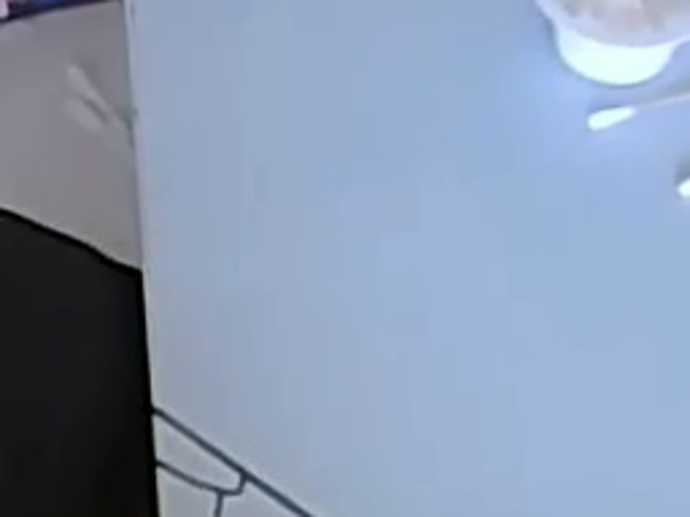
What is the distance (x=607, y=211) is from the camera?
0.448 m

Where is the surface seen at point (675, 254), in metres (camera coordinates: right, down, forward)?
(0.089, -0.001, 0.439)

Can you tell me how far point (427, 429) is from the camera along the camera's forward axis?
1.359 ft

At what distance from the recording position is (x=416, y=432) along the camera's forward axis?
1.358 feet

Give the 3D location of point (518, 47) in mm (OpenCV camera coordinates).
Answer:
(51, -62, 474)

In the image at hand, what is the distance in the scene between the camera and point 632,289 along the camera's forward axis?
43.5 cm

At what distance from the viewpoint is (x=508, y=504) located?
0.403m

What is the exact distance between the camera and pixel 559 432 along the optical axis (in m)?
0.415

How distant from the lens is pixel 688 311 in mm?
431

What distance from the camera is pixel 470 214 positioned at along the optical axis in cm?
45.2

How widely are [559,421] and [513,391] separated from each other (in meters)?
0.014

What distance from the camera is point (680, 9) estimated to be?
452 millimetres

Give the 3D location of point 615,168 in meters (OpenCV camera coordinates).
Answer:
(0.076, -0.025, 0.455)
